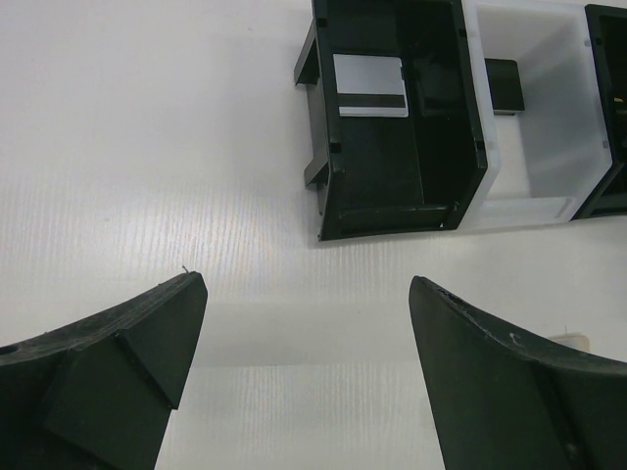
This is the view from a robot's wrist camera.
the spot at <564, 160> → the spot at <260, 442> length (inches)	13.6
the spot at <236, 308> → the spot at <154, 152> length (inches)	5.4
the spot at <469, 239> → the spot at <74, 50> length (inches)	14.3
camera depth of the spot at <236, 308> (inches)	11.7
